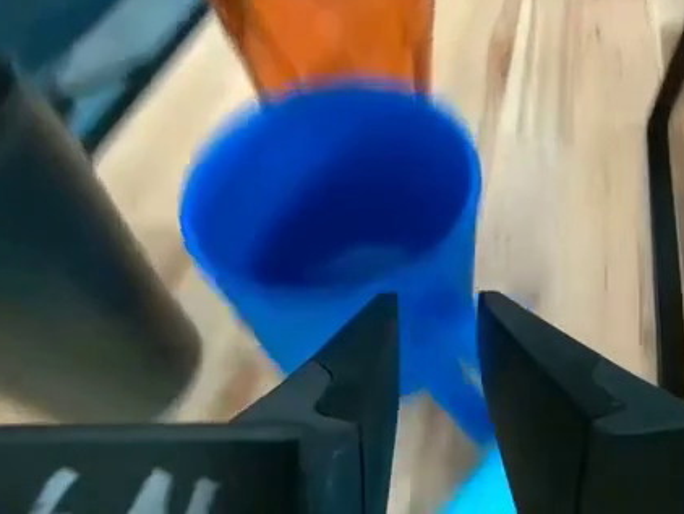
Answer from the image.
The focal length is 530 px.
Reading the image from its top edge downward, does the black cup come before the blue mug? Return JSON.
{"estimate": "no"}

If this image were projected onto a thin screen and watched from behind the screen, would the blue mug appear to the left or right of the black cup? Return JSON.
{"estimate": "left"}

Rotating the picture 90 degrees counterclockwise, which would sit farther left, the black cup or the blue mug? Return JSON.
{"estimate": "the blue mug"}

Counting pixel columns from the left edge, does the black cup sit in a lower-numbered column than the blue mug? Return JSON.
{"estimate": "yes"}

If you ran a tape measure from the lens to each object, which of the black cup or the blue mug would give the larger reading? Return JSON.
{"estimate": "the blue mug"}

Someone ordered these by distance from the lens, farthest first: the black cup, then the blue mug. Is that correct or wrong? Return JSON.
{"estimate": "wrong"}

